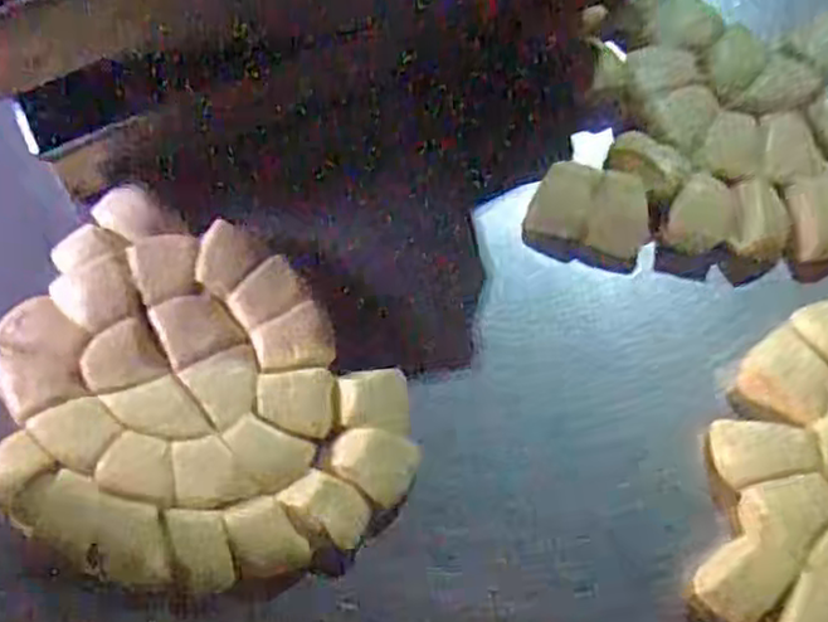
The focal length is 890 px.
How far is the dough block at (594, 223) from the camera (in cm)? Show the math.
Opposite edges: (526, 210), (651, 239)
Actual size ≈ 8.3 cm
Size in the image = √((651 - 526)² + (239 - 210)²) = 128 px
Depth = focal length × actual size / size in the image = 890 × 8.3 / 128 = 57.7 cm
